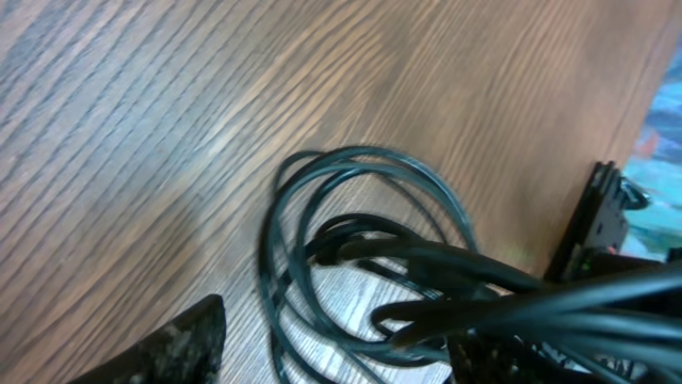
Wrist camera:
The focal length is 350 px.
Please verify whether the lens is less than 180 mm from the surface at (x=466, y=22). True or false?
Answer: False.
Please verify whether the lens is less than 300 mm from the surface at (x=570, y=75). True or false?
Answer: False.
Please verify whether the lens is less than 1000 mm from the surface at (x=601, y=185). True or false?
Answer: True.
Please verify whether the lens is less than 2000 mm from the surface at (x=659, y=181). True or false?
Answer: True.
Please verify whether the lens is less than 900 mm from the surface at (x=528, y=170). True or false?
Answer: True.
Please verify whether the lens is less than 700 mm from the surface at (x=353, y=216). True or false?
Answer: True.
